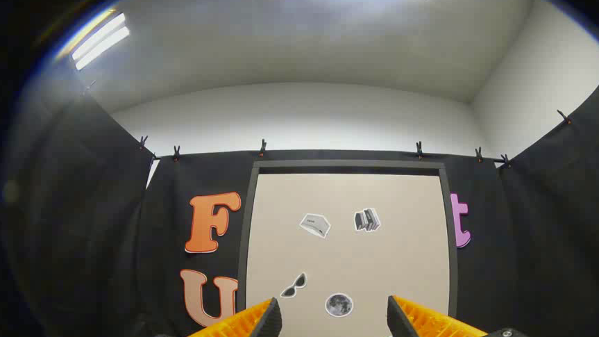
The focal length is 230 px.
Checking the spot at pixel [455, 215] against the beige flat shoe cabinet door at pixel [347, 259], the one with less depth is the beige flat shoe cabinet door at pixel [347, 259].
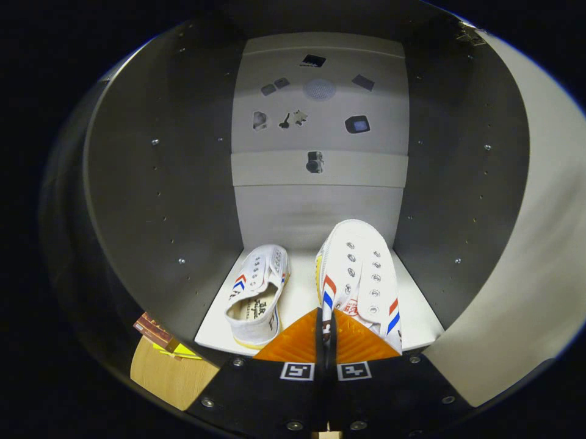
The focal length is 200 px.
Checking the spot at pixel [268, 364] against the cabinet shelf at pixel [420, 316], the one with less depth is the spot at pixel [268, 364].
